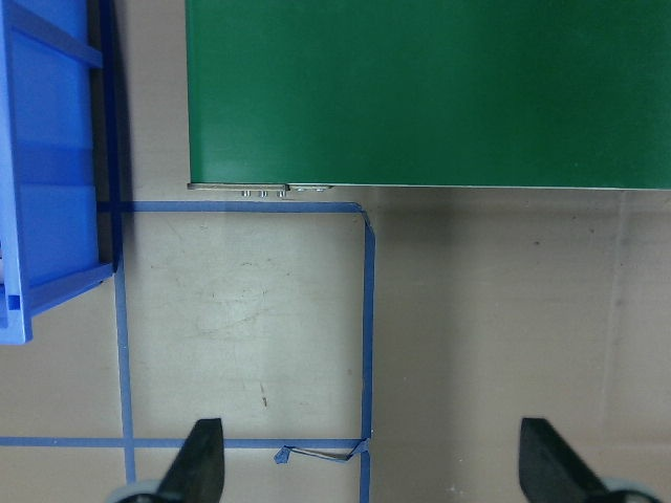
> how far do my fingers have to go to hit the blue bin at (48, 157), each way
Left: 237 millimetres, then up: 106 millimetres, then forward: 224 millimetres
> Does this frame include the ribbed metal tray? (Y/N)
N
